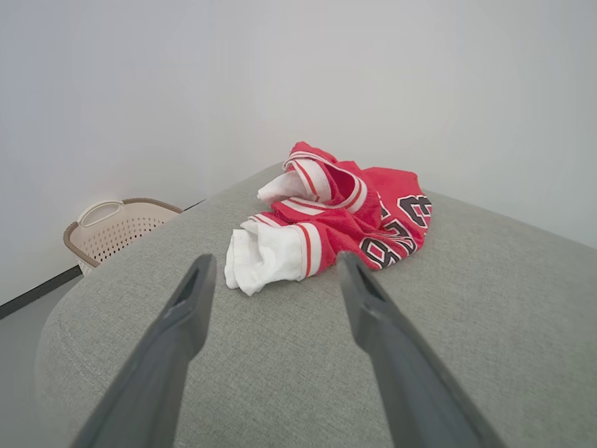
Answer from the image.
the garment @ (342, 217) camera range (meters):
0.309
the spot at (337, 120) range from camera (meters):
0.730
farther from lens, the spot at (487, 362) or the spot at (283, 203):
spot at (283, 203)
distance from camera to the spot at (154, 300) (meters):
0.263
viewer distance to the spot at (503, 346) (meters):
0.256
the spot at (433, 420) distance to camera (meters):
0.059
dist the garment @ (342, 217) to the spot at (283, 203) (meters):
0.067
